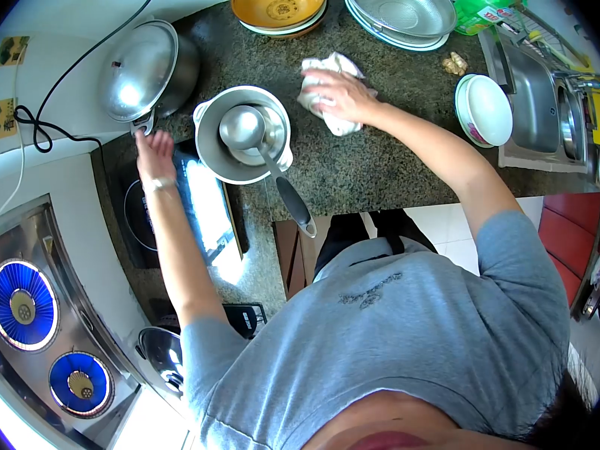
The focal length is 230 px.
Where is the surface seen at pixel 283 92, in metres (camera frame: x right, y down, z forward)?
(-0.033, -0.280, 0.426)

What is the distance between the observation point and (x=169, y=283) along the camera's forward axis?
32.8 cm

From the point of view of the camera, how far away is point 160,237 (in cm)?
32.3

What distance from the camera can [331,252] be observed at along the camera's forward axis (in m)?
0.643

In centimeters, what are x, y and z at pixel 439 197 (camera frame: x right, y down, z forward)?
(34.0, -6.7, 48.3)

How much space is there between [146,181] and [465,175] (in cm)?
48.8

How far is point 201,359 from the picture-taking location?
22.4 cm

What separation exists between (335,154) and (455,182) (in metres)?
0.260

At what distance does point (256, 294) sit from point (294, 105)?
1.607 feet

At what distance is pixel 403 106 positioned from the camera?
417 mm

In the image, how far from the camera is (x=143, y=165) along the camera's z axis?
309mm

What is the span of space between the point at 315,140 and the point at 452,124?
1.102 feet

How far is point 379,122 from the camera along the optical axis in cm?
34.7

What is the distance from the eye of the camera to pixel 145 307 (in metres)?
0.678

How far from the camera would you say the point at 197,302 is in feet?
1.065

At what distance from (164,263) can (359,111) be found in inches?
16.66

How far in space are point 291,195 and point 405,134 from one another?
0.213m

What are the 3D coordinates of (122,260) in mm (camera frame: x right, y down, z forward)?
(-621, 124, 622)
